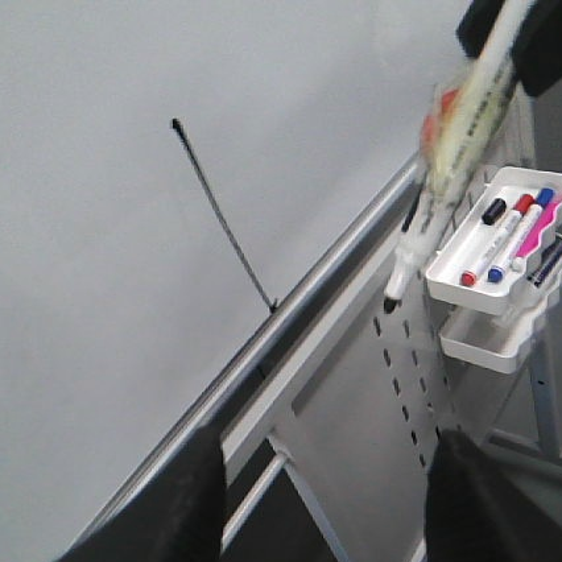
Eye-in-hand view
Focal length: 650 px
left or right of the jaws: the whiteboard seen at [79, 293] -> left
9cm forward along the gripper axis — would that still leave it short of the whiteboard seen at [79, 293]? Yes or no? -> Yes
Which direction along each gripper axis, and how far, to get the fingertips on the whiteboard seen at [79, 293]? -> 12.1cm left, 4.5cm down and 21.1cm forward
